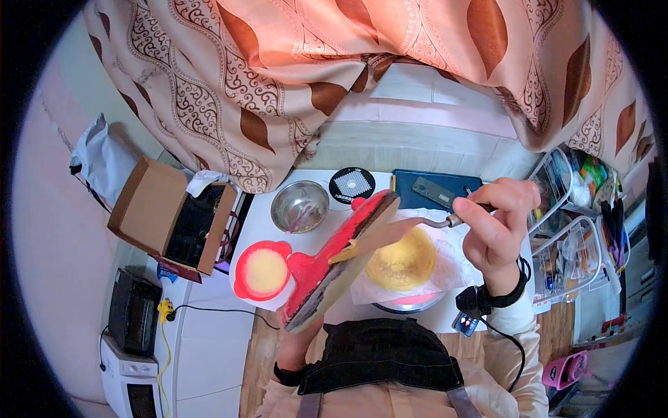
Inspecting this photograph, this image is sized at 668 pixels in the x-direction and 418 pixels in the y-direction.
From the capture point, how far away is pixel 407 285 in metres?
0.486

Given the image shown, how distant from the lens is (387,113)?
24.39 inches

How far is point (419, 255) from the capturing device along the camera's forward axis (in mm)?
504

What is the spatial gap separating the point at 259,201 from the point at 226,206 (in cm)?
16.5

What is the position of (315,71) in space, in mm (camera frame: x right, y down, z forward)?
(-61, -362, 471)

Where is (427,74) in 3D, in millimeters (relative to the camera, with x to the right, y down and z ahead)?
(239, -362, 453)

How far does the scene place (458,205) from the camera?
141mm

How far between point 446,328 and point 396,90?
73.0 centimetres

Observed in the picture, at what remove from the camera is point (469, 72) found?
344 mm

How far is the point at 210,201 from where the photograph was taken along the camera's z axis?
775mm

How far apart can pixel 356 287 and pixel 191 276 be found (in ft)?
2.294

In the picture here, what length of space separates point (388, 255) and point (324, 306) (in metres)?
0.400

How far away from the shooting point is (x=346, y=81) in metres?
0.489

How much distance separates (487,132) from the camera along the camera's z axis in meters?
0.568

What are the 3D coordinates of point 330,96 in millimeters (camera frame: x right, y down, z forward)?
(-23, -309, 522)

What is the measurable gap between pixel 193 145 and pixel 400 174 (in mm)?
815

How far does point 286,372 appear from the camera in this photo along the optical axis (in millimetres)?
295
